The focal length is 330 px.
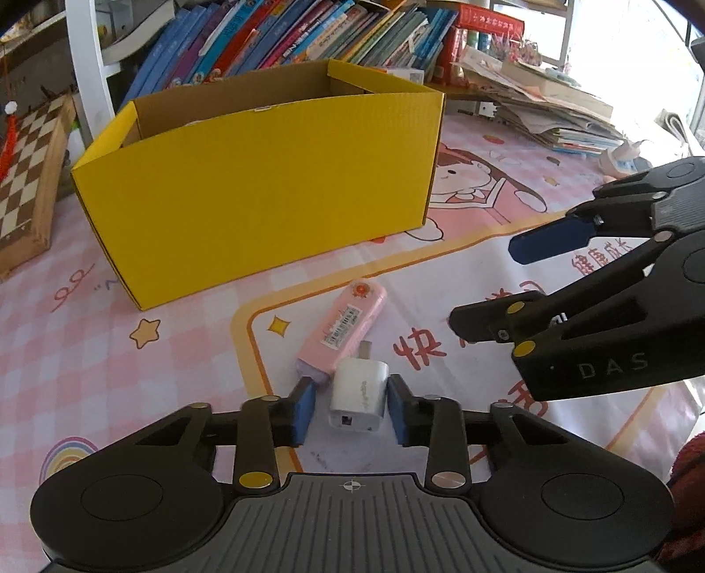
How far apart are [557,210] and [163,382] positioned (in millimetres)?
413

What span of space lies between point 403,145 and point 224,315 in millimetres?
167

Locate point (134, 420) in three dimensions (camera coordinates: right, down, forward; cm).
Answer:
(-12.9, 6.9, 15.3)

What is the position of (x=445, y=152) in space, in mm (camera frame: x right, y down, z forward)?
(122, -203, 396)

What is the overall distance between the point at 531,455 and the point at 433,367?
12.3cm

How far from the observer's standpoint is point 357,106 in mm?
169

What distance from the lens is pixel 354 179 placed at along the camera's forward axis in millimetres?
209

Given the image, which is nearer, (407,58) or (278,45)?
(278,45)

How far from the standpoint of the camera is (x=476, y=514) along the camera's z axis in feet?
0.160

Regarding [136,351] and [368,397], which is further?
[136,351]

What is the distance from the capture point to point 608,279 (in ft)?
0.266

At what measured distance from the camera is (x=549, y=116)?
42.7 cm

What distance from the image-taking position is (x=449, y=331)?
203mm

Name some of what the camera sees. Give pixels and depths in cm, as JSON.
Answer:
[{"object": "cartoon desk mat", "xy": [476, 273], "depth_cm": 24.0}, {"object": "white USB charger", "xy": [359, 392], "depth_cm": 14.6}, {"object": "yellow cardboard box", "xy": [260, 194], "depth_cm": 18.7}]

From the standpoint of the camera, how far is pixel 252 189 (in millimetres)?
182

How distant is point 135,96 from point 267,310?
480 mm

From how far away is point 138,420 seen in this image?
15.4 cm

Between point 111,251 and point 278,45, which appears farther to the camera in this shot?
point 278,45
